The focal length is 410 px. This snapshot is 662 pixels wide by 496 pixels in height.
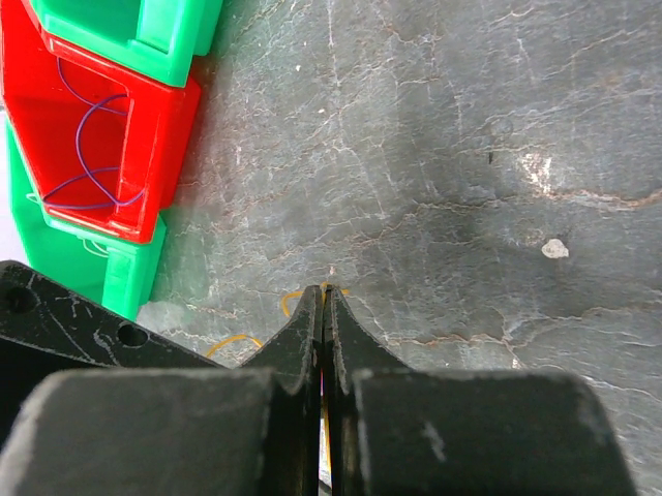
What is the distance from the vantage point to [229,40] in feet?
0.732

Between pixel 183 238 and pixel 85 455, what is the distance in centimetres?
28.9

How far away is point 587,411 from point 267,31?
0.212 m

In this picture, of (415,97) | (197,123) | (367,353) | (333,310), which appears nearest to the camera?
(367,353)

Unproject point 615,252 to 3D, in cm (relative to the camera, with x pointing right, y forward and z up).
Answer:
(7.9, 10.9, -0.1)

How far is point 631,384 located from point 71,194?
0.314 meters

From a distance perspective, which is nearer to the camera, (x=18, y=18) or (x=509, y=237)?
(x=509, y=237)

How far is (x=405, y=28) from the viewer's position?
0.475 ft

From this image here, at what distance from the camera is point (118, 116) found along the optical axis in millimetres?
348

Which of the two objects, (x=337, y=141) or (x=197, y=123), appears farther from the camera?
(x=197, y=123)

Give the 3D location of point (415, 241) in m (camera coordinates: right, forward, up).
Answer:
(0.033, 0.156, 0.003)

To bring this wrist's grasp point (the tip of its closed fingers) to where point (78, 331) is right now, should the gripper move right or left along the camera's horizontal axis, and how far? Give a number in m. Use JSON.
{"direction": "left", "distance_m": 0.074}

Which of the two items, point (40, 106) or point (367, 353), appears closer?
point (367, 353)

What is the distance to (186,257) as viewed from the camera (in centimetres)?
30.4

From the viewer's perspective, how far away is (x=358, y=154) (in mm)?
170

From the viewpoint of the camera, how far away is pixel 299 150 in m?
0.195

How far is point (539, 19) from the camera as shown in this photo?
4.49 inches

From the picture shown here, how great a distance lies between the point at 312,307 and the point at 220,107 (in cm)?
16.5

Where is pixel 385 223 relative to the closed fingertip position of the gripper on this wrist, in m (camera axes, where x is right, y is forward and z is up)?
(0.025, 0.016, 0.028)

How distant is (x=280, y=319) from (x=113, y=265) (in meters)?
0.154

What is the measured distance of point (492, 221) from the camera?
133 mm

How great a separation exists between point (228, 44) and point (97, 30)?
0.064 metres

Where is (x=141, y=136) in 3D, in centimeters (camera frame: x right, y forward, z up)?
(-10.9, 23.3, 6.5)

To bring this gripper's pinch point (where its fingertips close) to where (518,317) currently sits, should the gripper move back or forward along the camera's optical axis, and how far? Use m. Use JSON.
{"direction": "back", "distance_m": 0.018}

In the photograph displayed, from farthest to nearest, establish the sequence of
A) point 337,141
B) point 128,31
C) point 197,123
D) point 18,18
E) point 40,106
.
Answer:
point 40,106 > point 18,18 > point 197,123 > point 128,31 > point 337,141

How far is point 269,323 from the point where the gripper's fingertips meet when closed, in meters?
0.097

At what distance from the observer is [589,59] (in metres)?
0.107
